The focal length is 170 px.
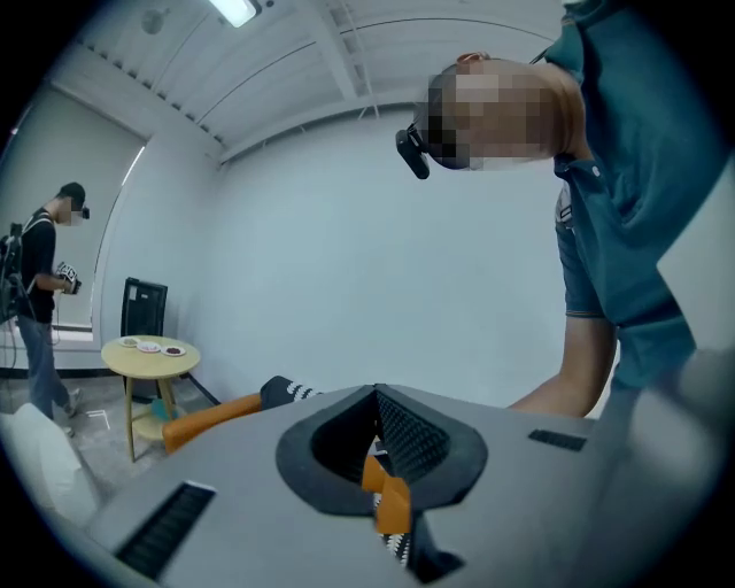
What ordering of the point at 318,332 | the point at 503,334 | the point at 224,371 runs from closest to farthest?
1. the point at 503,334
2. the point at 318,332
3. the point at 224,371

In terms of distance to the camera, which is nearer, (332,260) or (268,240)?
(332,260)

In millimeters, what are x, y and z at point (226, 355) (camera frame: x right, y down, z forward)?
(-1192, 500, 1160)

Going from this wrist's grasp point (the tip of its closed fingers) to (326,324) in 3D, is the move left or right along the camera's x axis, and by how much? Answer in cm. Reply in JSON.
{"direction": "left", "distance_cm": 25.0}

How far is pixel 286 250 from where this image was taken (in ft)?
3.58

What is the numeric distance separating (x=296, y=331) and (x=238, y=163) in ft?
7.47

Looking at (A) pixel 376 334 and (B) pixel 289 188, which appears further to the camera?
(B) pixel 289 188

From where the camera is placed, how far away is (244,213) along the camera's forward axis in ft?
4.29

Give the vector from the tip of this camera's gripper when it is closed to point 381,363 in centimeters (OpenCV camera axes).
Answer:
(5.1, 28.9, 72.7)

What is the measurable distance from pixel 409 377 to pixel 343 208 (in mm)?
1028

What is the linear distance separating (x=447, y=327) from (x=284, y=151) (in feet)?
6.64

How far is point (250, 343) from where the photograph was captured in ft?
3.59

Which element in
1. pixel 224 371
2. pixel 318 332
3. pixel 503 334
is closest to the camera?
pixel 503 334

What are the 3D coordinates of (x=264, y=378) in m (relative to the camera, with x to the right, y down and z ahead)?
(-0.723, 0.571, 1.018)

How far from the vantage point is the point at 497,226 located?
74.4 cm

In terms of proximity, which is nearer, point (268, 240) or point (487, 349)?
point (487, 349)

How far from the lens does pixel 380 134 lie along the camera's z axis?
100.5 cm

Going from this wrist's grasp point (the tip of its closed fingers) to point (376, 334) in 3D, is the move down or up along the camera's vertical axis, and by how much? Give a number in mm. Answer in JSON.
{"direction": "down", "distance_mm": 146}

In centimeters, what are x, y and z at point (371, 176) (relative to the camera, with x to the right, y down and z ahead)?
(0.9, -76.1, 97.7)

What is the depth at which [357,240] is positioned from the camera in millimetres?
949

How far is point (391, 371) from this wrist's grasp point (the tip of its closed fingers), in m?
0.79

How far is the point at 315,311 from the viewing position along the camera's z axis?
3.202 ft

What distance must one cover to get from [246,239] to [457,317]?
5.354 ft

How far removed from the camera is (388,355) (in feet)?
2.74

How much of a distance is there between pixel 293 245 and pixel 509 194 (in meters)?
1.36

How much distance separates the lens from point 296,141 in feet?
4.12

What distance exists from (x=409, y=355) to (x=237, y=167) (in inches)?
106.57
